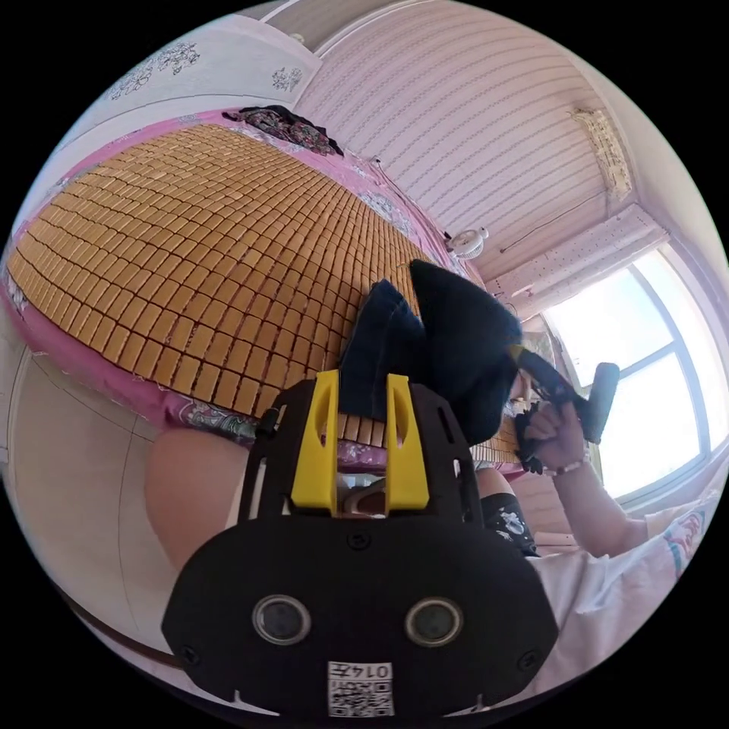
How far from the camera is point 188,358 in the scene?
0.554 ft

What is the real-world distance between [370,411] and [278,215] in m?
0.40

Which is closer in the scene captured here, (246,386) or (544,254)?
(246,386)

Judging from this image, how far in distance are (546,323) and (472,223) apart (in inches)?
44.14

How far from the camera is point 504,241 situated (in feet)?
5.17

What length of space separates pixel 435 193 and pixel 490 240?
27.66 inches

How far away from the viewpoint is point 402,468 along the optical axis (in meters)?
0.07

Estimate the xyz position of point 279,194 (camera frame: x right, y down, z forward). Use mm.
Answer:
(-192, -389, 348)

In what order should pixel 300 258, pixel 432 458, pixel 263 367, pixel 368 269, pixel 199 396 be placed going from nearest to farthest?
1. pixel 432 458
2. pixel 199 396
3. pixel 263 367
4. pixel 300 258
5. pixel 368 269

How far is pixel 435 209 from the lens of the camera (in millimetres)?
1445

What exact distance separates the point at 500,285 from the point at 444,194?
3.477 ft

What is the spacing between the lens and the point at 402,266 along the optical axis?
583 millimetres

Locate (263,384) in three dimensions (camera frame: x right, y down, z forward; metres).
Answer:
(-0.111, 0.013, 0.214)

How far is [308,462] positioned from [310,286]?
29.6 cm

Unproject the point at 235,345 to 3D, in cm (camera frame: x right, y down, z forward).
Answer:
(-14.2, -2.9, 20.6)

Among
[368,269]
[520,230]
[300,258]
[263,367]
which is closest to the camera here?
[263,367]

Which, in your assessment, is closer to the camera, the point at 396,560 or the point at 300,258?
the point at 396,560

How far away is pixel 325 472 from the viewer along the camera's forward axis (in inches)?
2.67

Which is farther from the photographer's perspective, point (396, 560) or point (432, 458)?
point (432, 458)

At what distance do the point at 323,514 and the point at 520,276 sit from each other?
8.061ft

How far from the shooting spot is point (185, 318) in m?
0.17

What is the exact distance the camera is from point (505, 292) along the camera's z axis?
1775 millimetres

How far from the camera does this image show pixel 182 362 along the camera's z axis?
0.16m
